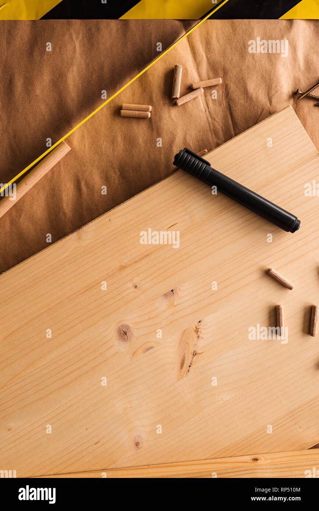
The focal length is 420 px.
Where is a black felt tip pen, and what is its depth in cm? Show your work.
Pixel: (236, 190)
Edges: (176, 154), (298, 228)
Span in the image = sqrt((298 - 176)**2 + (228 - 154)**2) = 143 px
Actual span ~ 13.2 cm
Depth = focal length * actual span / span in the image = 420 * 13.2 / 143 = 38.8 cm
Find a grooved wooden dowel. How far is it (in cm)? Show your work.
Pixel: (177, 81)
Edges: (174, 98), (178, 64)
Span in the image = sqrt((178 - 174)**2 + (98 - 64)**2) = 34 px
Actual span ~ 3.6 cm
Depth = focal length * actual span / span in the image = 420 * 3.6 / 34 = 44.5 cm
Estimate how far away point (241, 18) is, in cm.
44.9
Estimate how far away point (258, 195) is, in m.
0.391
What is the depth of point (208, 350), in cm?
39.2
